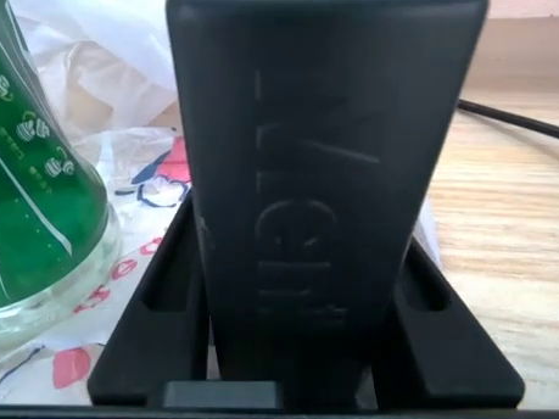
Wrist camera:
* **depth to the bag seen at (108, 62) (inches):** 7.6
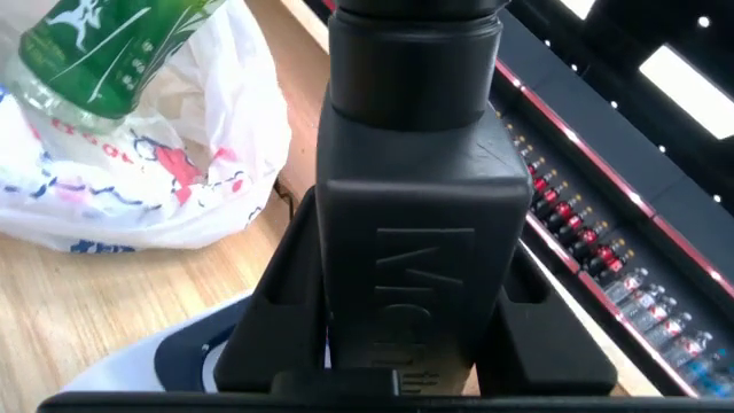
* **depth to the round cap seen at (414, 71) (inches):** 2.4
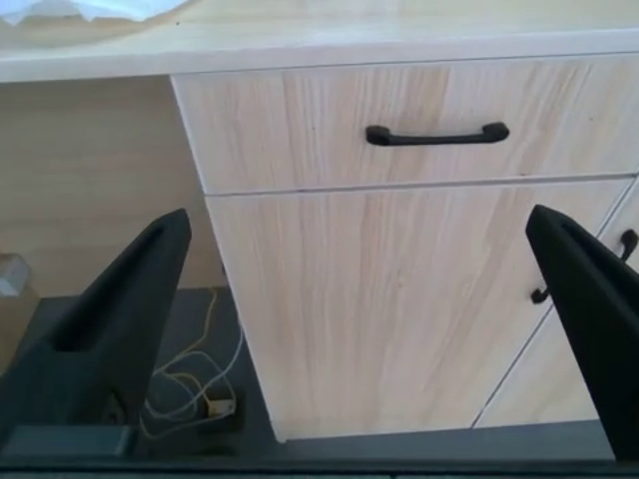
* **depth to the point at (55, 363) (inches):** 2.9
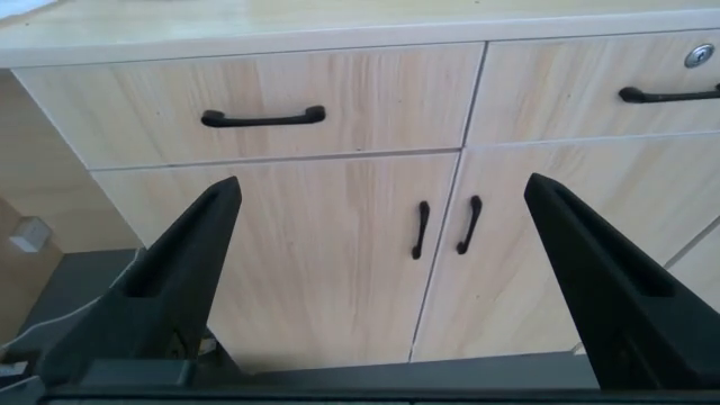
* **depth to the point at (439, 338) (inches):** 40.4
